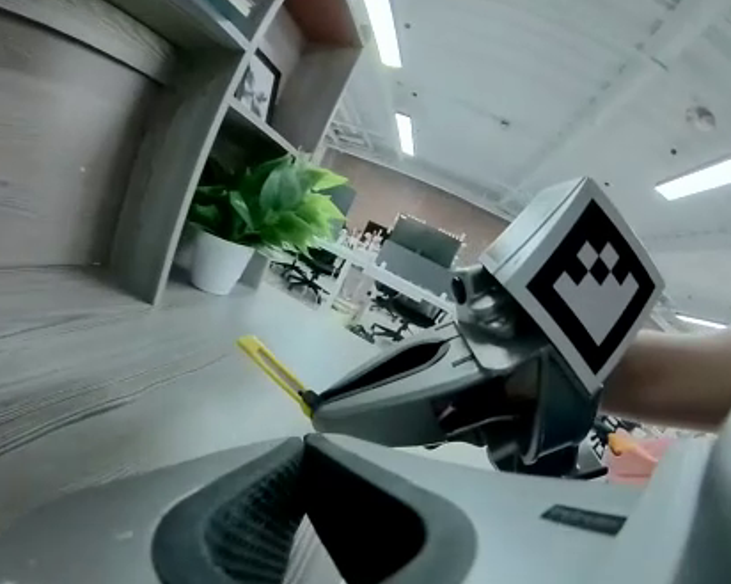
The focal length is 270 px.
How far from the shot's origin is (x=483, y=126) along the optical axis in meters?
3.053

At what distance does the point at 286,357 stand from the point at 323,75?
52.7 cm

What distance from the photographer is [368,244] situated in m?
2.577

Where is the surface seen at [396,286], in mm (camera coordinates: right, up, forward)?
(278, 48, 2437)

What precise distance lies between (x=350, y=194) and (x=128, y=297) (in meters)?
2.512

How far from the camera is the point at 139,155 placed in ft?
0.833

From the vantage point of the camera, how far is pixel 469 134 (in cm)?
335.8

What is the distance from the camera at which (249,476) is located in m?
0.064

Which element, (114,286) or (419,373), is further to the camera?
(114,286)

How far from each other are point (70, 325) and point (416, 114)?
4.186 meters

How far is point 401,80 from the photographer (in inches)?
107.97

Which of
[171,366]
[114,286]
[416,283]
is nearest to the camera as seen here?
[171,366]

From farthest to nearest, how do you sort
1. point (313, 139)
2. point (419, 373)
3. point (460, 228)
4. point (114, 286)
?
point (460, 228) > point (313, 139) > point (114, 286) > point (419, 373)

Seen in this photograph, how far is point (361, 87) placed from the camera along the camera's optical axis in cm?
312.8

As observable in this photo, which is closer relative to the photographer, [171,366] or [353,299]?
[171,366]

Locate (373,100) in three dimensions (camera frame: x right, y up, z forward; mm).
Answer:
(219, 2674, 3366)

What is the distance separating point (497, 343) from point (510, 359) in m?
0.014

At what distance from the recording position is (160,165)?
24.8 cm

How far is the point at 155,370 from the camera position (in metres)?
0.185

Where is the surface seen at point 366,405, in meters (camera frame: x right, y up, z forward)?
(0.002, -0.058, 0.133)

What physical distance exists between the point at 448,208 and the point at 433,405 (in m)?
5.085

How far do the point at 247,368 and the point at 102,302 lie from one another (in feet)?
0.618

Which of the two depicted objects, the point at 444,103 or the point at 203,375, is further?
the point at 444,103
